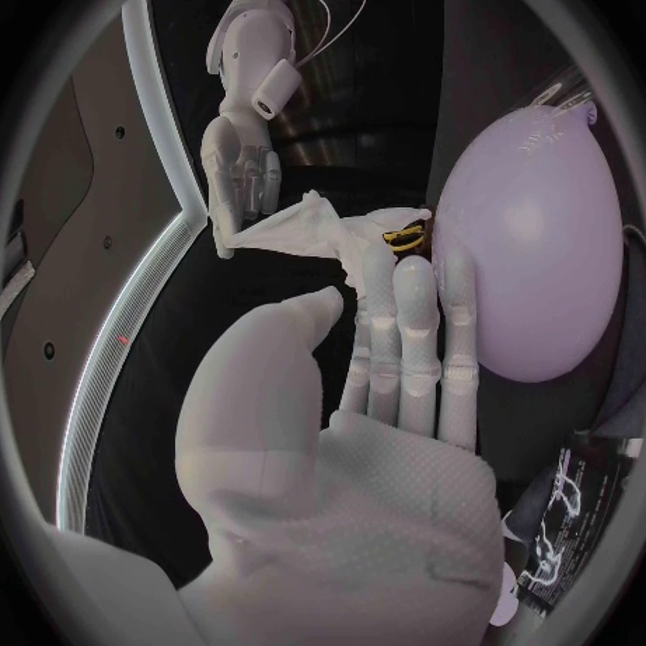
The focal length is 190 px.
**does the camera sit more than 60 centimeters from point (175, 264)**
yes

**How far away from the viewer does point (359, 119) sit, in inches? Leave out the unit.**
32.5

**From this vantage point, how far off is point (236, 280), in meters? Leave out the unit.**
0.952

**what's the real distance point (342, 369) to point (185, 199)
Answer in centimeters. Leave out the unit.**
151.7

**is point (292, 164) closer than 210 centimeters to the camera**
yes

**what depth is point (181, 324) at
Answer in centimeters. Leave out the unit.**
89.7

